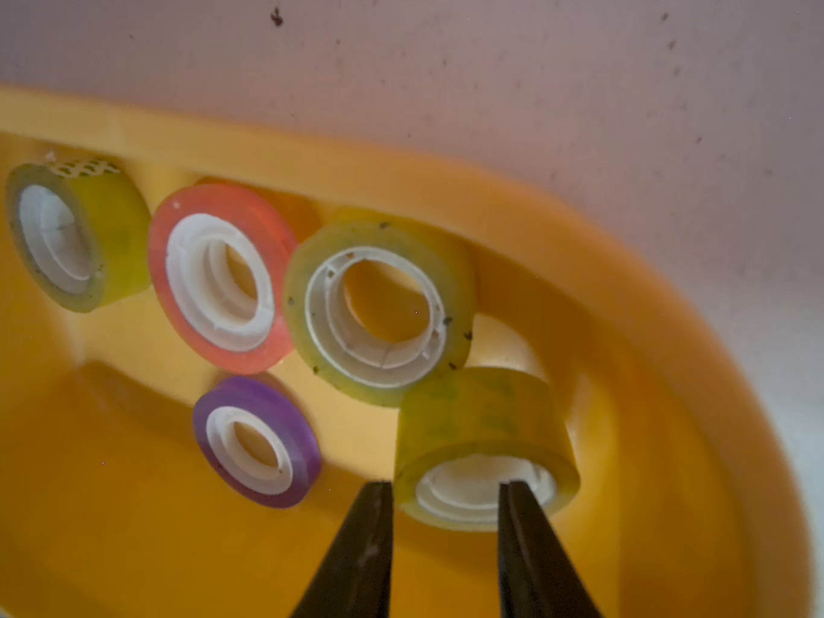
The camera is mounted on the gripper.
Q1. For the red roll at (209, 219), give the up-or-down offset from the gripper's boresight in the wrist image. I need it in inches. A rough figure will do.
A1. up by 2 inches

Q2. What's the distance from my viewpoint to the purple roll at (245, 402) in inches? A rough figure will do.
A2. 6 inches

Q3. How far does the hand have to reach forward to get level with the red roll at (209, 219) in inches? A rough figure will do.
A3. 2 inches

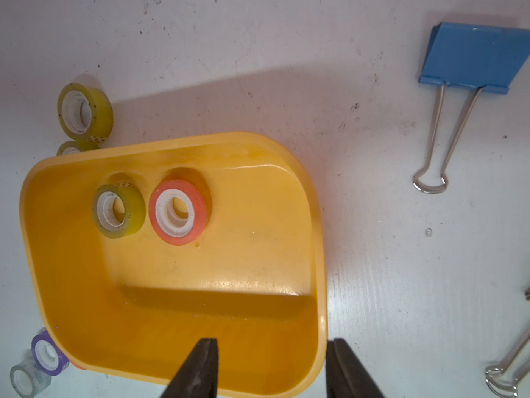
Q4. For the purple roll at (52, 362), give the up-or-down offset from the gripper's boresight in the wrist image. I need it in inches. A rough figure will do.
A4. down by 9 inches

Q5. What's the distance from my viewpoint to the purple roll at (52, 362) in inches? A rough figure will do.
A5. 13 inches

Q6. How far does the hand have to reach forward to get level with the glossy yellow-orange plastic storage box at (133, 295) in inches? A rough figure will do.
A6. 6 inches

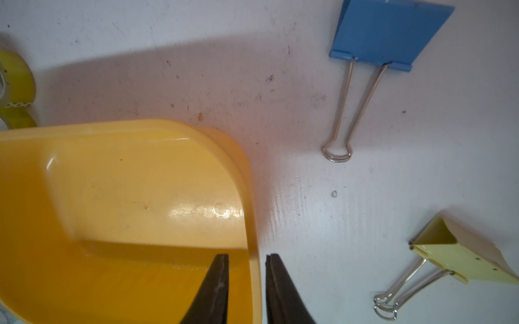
Q7. What's the distance from my viewpoint to the yellow binder clip at (465, 257) in inches? A rough figure will do.
A7. 5 inches

